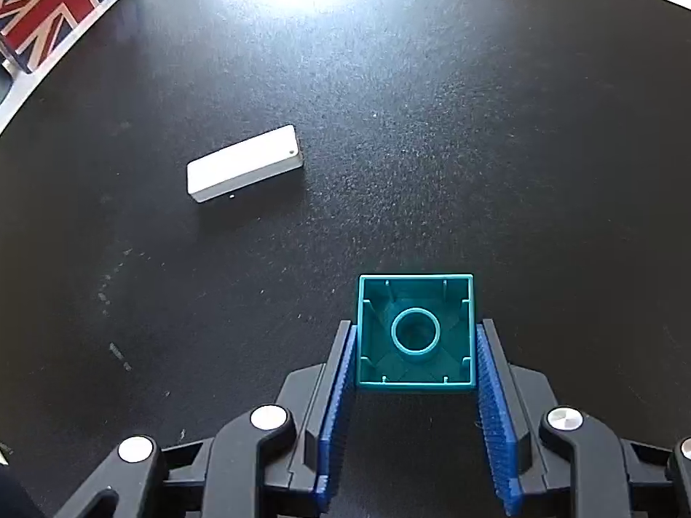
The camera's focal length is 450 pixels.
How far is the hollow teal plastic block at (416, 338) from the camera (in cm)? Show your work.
True span ≈ 3.1 cm
Opposite edges: (416, 276), (416, 388)
Apparent span = 388 − 276 = 112 px
Distance from the camera = focal length × true span ÷ apparent span = 450 × 3.1 ÷ 112 = 12.5 cm
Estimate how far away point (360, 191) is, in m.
0.194
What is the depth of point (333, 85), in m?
0.227
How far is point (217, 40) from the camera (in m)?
0.261
